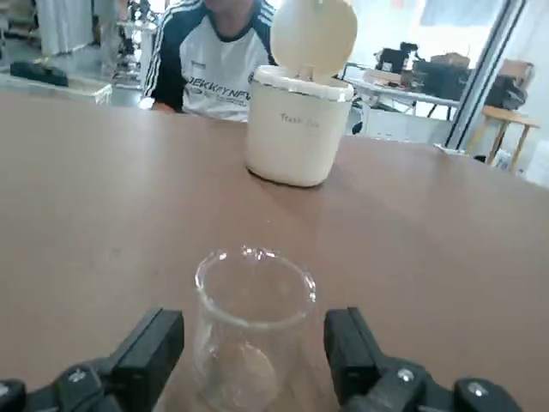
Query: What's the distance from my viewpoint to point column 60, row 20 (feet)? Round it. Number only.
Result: 17
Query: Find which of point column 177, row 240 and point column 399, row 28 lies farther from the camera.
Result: point column 399, row 28
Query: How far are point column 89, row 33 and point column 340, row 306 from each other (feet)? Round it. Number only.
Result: 24
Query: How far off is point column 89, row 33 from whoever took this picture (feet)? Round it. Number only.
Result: 19
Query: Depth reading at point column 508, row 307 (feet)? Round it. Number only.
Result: 1
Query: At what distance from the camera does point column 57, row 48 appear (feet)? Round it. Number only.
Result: 17
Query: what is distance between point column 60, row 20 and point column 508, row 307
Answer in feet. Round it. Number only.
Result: 22
